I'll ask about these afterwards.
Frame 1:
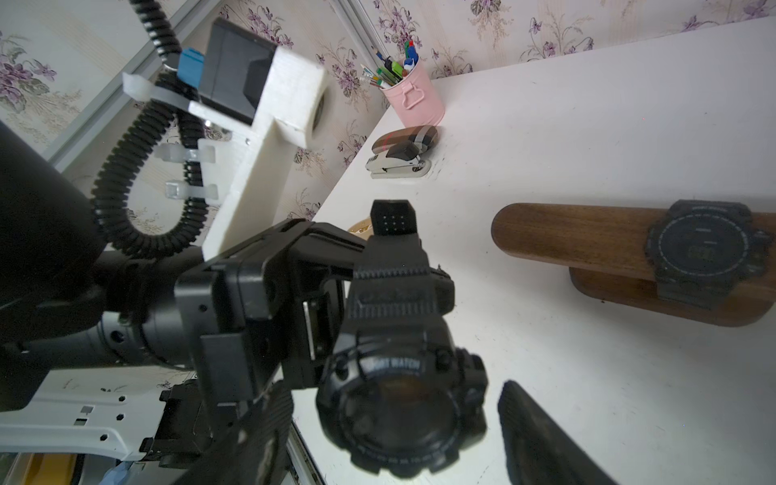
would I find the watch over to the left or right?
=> Right
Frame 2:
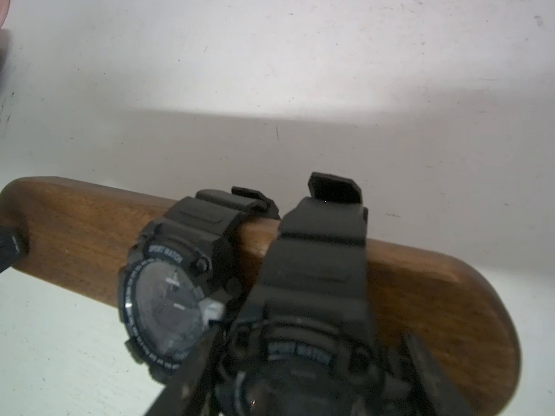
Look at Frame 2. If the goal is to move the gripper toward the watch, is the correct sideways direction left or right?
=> Left
